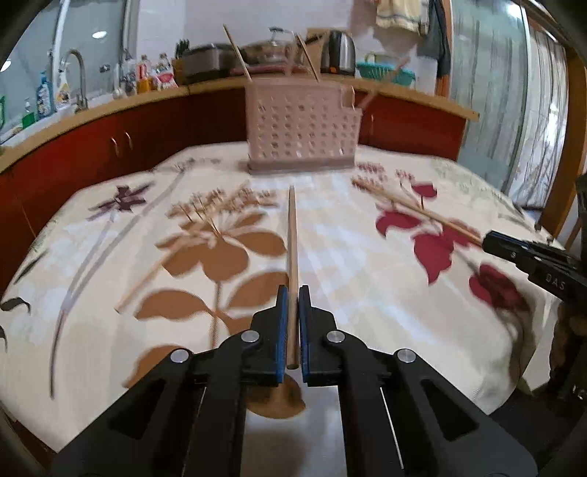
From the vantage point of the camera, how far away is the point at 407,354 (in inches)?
2.57

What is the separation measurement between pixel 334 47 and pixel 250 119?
681mm

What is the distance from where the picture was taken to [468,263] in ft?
0.622

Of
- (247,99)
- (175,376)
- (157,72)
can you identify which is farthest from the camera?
(157,72)

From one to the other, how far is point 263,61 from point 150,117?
0.539 m

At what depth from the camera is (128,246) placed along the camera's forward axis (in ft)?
0.642

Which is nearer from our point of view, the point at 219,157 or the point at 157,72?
the point at 219,157

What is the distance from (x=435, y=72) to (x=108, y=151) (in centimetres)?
133.7

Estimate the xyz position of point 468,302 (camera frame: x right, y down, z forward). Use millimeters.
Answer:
(154, 58, 150)

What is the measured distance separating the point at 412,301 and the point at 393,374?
0.365 ft

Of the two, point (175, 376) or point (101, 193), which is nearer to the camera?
point (175, 376)

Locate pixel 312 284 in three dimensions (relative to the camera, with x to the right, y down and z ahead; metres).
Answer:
(0.014, 0.037, 0.171)

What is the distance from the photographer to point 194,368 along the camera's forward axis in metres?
0.064

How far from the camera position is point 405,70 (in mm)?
681

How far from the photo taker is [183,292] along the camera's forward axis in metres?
0.158

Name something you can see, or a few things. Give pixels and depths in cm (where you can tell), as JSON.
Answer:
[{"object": "pink perforated utensil holder", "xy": [303, 132], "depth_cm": 31.0}, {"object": "floral cloth", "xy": [367, 294], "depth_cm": 16.4}, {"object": "wooden chopstick", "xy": [292, 250]}]

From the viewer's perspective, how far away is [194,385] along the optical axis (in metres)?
0.061

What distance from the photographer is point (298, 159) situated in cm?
33.4
